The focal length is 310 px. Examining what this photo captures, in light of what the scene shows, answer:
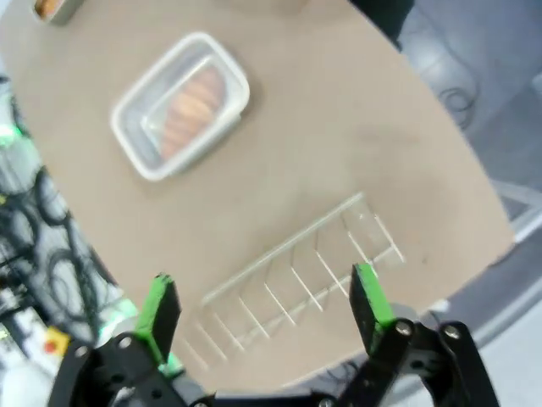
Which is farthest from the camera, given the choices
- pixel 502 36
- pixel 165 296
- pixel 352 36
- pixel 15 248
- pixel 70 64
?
pixel 502 36

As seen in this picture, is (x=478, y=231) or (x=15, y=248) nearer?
(x=478, y=231)

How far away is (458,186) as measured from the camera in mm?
368

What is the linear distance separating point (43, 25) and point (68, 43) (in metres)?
0.14

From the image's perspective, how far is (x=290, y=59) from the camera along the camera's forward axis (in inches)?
15.23

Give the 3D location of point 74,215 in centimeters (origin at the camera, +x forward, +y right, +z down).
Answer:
(51.1, -37.6, 1.0)

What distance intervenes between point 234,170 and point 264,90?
12.0 centimetres

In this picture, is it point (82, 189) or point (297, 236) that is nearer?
point (297, 236)

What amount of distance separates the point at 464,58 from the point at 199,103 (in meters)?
1.27

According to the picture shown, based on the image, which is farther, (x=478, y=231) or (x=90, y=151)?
(x=90, y=151)

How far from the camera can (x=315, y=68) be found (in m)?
0.38

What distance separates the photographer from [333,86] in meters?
0.38

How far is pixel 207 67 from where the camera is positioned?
1.313 ft

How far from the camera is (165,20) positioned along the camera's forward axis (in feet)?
1.35

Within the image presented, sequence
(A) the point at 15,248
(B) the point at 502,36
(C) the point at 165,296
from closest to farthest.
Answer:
(C) the point at 165,296
(A) the point at 15,248
(B) the point at 502,36

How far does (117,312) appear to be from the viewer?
68.8 centimetres

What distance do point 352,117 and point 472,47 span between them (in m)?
1.18

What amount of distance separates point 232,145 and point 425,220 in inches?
11.29

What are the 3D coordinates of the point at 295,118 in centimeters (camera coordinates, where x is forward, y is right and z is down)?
(40.0, 3.2, -12.3)

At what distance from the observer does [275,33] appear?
15.10 inches

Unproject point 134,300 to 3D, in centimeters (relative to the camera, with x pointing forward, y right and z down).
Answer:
(51.2, -25.0, 16.5)

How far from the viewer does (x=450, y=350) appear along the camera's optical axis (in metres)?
0.08

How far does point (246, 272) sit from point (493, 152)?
1.25 m
